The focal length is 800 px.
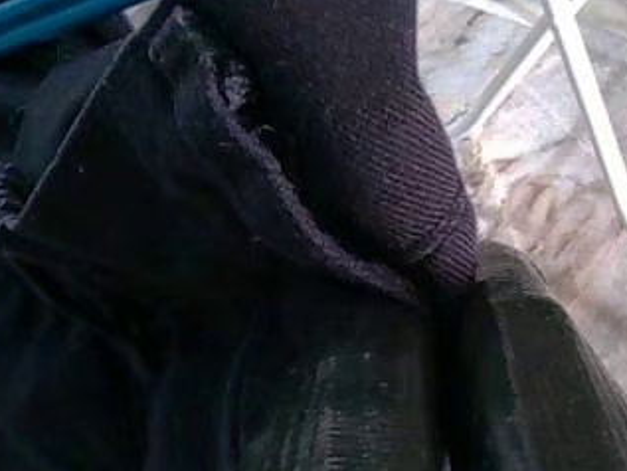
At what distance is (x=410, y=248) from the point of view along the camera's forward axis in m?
0.07

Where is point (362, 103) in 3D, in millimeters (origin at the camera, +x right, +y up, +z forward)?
(5, 12, 72)

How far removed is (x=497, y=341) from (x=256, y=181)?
2.7cm

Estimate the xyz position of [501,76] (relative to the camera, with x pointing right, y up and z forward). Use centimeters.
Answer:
(22.3, 18.9, 93.1)

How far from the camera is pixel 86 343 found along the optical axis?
0.14 m

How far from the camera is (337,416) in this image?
6.1cm

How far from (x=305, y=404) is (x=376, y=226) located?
0.72 inches

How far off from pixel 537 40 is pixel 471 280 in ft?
2.77

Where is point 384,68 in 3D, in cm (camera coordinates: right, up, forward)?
(0.7, 1.5, 7.2)

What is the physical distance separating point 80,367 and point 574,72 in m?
0.74

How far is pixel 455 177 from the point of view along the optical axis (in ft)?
0.25

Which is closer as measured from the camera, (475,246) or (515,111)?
(475,246)

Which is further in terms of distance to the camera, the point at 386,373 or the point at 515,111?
the point at 515,111

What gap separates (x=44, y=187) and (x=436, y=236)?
62 mm

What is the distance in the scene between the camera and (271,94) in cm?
7.3

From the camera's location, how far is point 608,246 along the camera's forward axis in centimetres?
102.5

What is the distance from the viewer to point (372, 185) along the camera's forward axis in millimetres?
72

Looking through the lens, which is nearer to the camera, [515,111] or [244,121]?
[244,121]

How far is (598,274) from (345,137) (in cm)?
100.1

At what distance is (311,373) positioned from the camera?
6.5 cm

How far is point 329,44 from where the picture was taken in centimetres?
7.1
